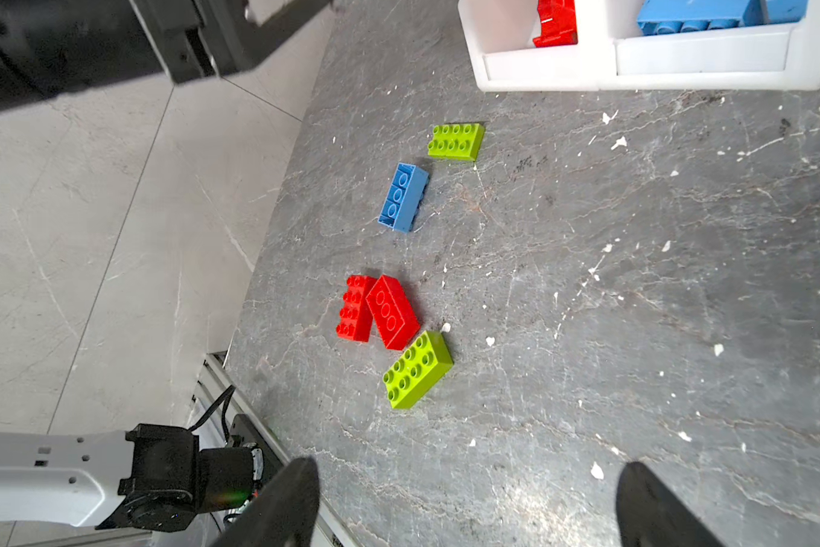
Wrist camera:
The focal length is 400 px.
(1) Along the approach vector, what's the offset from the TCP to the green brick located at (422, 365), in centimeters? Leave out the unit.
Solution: 19.7
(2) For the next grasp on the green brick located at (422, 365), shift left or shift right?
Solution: left
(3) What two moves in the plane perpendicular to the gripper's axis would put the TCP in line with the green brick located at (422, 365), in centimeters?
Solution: left 3.5, down 14.6
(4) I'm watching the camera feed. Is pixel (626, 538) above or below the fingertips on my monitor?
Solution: below
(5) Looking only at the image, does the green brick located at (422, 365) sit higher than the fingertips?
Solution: yes
